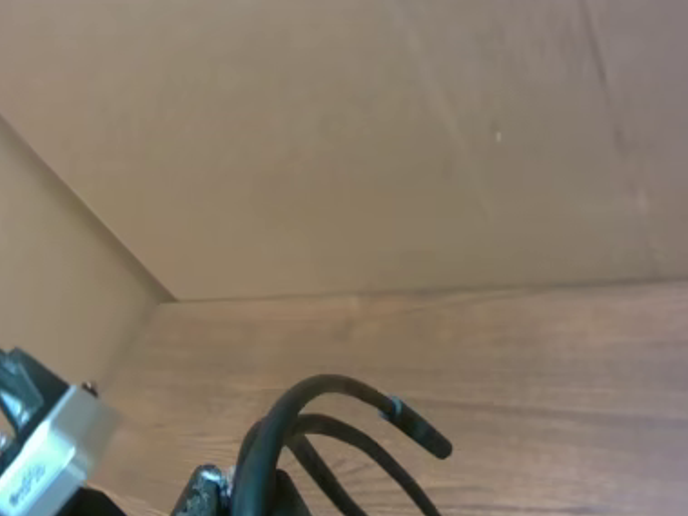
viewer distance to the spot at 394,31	55.8 cm
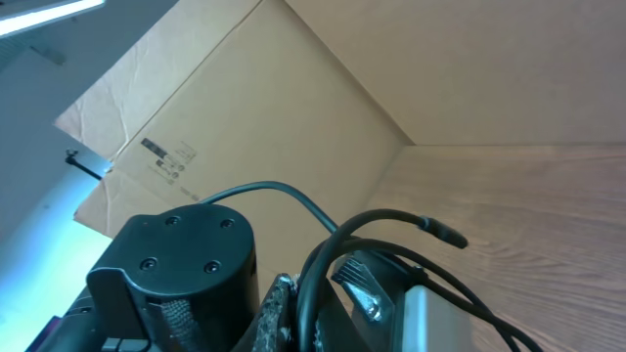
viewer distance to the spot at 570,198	57.9 cm
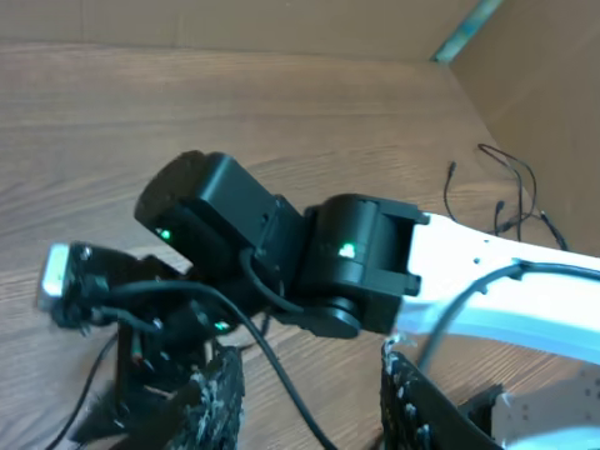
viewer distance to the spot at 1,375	44.2 cm
